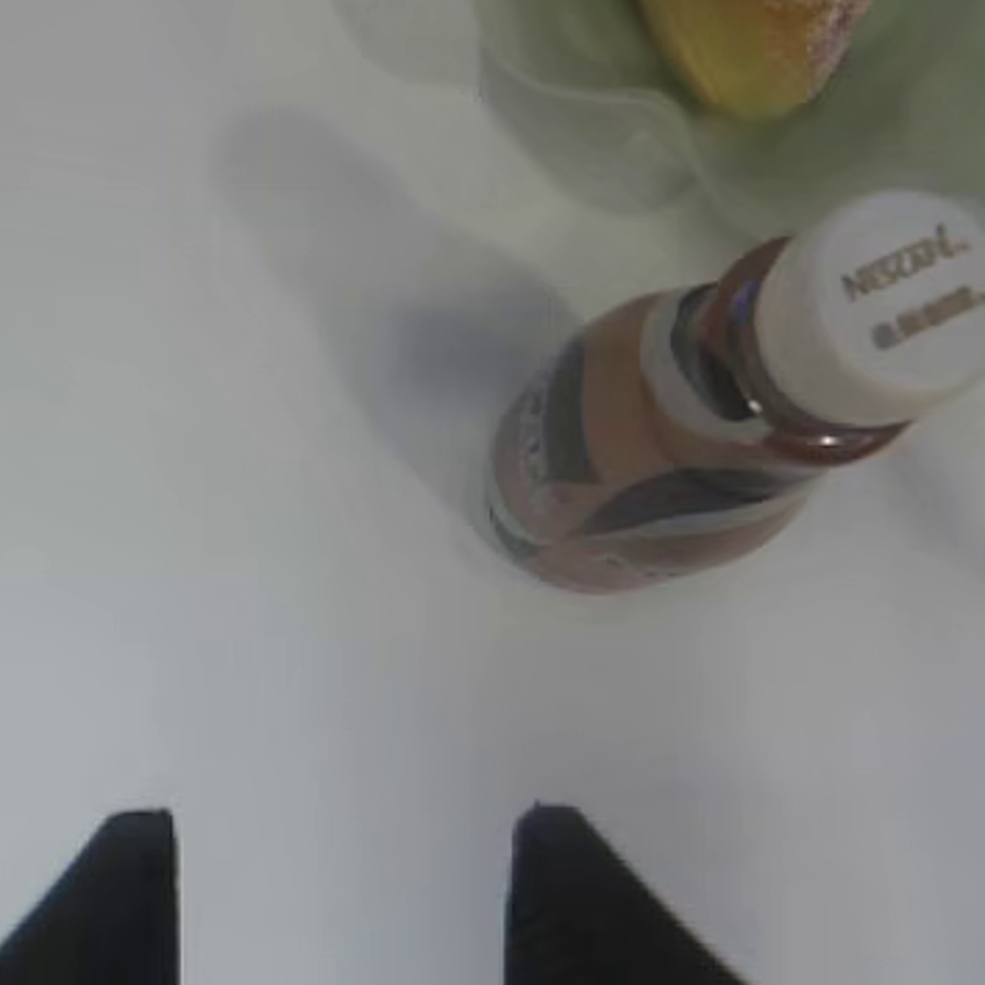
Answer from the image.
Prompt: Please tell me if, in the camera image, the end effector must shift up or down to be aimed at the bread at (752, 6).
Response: up

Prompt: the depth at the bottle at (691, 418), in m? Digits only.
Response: 0.24

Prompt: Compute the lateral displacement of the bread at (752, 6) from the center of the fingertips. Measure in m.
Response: right by 0.10

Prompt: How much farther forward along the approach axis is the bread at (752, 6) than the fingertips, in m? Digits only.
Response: 0.25

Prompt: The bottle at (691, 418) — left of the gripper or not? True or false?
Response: false

